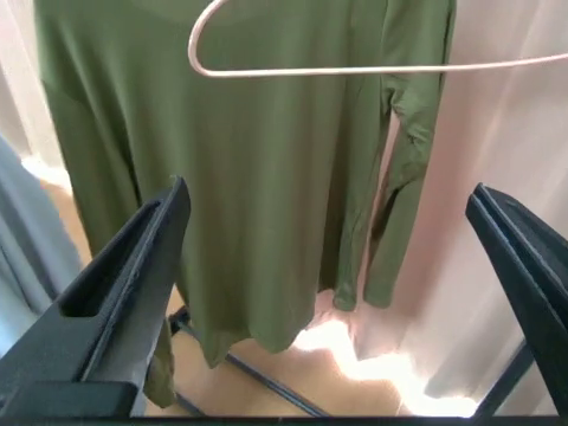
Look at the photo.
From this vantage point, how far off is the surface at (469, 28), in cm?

roughly 47.5 centimetres

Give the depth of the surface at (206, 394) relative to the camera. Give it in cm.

roughly 89.3 centimetres

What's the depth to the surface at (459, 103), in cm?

roughly 53.4 centimetres

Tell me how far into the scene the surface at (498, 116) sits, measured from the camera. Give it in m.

roughly 0.520 metres

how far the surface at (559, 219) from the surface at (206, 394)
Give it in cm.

roughly 79.2 centimetres

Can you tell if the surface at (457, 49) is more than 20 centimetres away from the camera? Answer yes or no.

yes

